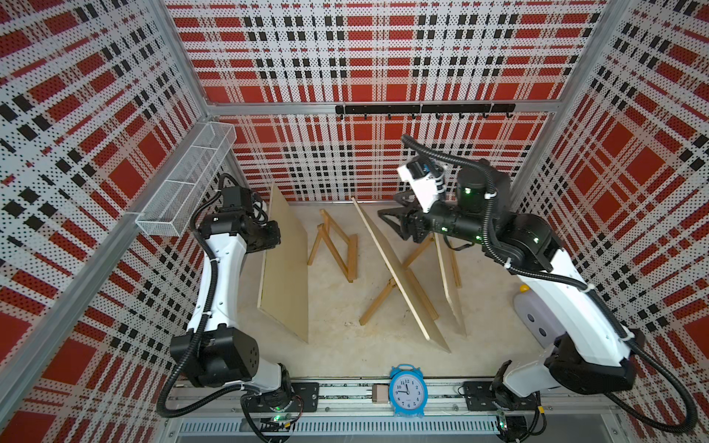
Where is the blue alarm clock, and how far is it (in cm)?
(408, 384), 75.0 cm
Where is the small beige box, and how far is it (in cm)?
(380, 392), 74.0 cm
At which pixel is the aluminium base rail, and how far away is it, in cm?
(322, 407), 74.0 cm
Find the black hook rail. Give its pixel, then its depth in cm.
(487, 109), 90.3 cm
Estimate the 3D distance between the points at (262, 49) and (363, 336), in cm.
91.8
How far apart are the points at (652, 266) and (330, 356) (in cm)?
86.7
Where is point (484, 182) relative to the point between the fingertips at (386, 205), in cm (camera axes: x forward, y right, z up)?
-18.3, 12.5, 1.7
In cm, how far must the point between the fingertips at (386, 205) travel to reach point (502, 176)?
23.7
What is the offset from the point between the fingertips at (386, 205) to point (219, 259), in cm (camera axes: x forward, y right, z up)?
-7.9, -29.9, -10.1
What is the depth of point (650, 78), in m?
0.64
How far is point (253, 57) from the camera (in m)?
0.81
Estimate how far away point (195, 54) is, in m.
0.80
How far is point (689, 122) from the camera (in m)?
0.56
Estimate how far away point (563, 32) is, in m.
0.77
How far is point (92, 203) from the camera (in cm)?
55.3
